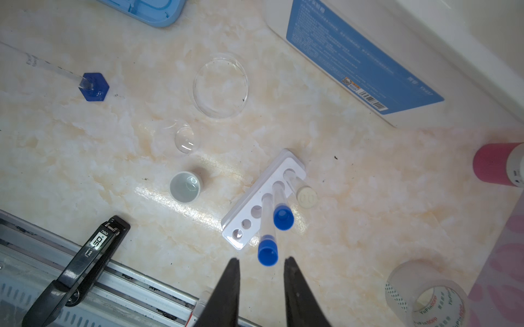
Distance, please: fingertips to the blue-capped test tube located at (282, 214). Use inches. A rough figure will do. 2 in
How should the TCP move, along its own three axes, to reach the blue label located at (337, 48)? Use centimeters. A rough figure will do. Right by 9 cm, up by 10 cm and forward by 18 cm
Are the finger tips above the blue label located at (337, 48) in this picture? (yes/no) No
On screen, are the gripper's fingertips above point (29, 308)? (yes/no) Yes
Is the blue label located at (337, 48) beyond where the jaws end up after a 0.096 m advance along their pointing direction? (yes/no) Yes
